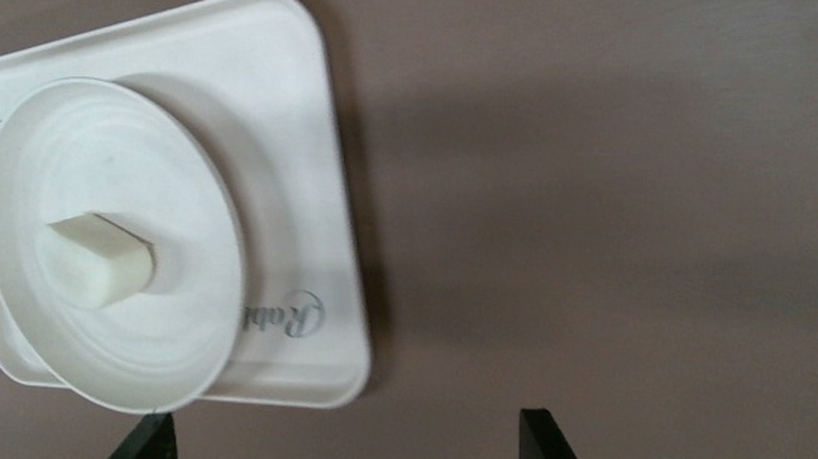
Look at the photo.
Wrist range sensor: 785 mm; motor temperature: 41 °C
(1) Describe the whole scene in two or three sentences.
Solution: A round white plate holding a pale, block-shaped item rests on a white tray with rounded corners at the left of the view. The tray has grey cursive lettering that appears upside down, and it sits on a plain brown surface. Two dark gripper tips show at the bottom edge, and the right side of the surface is bare.
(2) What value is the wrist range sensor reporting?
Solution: The wrist range sensor reports 785 mm.
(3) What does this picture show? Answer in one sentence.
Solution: It shows a white plate with a pale block-shaped item on it, over a white tray on a brown surface, with dark gripper tips at the bottom edge.
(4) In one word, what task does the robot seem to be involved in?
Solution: Serving
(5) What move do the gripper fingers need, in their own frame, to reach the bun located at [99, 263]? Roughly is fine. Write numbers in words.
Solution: Left fifteen centimetres, up one centimetre, forward sixteen centimetres.
